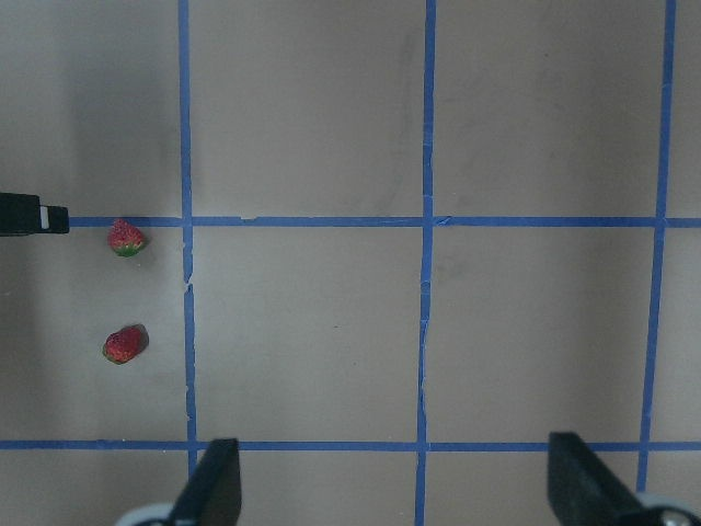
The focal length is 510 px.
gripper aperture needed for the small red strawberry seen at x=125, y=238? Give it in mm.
34 millimeters

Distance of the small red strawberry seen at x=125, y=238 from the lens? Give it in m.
0.496 meters

